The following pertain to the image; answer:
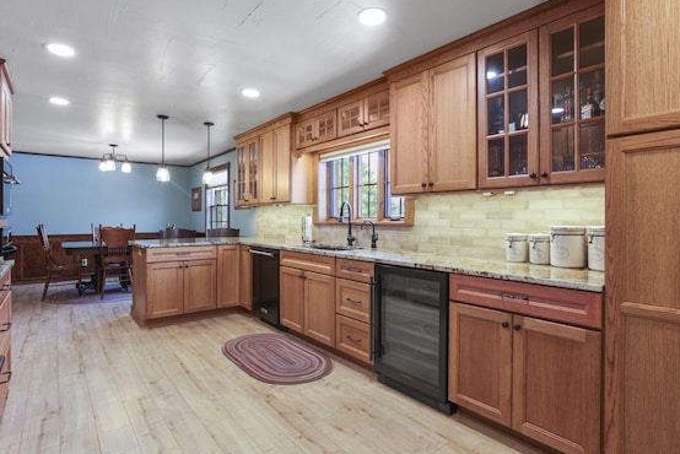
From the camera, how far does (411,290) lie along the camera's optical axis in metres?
2.49

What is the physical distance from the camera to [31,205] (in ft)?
23.3

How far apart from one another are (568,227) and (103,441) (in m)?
2.76

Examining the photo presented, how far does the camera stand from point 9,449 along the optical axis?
6.55ft

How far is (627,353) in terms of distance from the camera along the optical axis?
1603 millimetres

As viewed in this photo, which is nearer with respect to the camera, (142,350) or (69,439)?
(69,439)

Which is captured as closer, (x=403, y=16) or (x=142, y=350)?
(x=403, y=16)

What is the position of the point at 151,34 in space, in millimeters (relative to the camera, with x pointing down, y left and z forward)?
(-1261, 1234, 2521)

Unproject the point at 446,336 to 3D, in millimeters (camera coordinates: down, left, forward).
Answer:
(643, -624, 2282)

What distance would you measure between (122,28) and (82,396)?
7.82 feet

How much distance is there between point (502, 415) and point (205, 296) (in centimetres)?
333

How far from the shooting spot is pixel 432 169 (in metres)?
2.76

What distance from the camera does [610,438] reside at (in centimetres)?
165

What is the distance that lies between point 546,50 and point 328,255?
2057 mm

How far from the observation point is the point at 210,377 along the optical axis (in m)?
2.86

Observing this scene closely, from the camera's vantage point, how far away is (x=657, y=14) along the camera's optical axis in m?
1.51

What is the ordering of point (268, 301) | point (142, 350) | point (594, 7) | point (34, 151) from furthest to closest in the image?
point (34, 151), point (268, 301), point (142, 350), point (594, 7)

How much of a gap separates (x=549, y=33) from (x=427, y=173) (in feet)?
3.61

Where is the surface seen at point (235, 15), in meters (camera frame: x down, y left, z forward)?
(-1.26, 0.62, 2.27)

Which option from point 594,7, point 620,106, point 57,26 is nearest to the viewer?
point 620,106

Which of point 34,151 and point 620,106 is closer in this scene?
point 620,106

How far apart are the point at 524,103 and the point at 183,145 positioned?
5.46 m

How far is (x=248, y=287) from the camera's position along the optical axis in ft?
14.6
